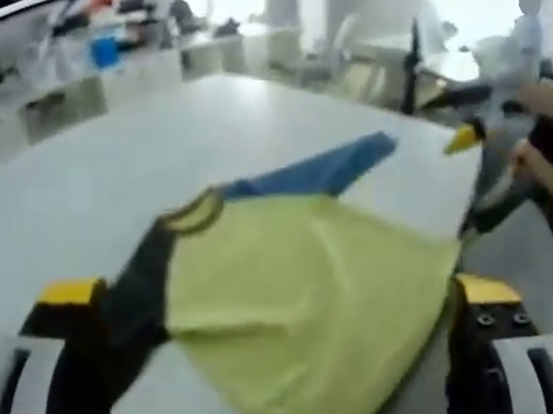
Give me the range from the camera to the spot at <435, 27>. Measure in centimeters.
79.1 centimeters
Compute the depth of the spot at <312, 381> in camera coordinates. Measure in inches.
10.7 inches
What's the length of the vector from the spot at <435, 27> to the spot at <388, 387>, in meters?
1.093 meters
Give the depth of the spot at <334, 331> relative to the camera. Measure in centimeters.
31.7 centimeters
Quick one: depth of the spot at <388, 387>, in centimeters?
25.7 centimeters
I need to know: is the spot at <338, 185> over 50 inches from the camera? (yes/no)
no
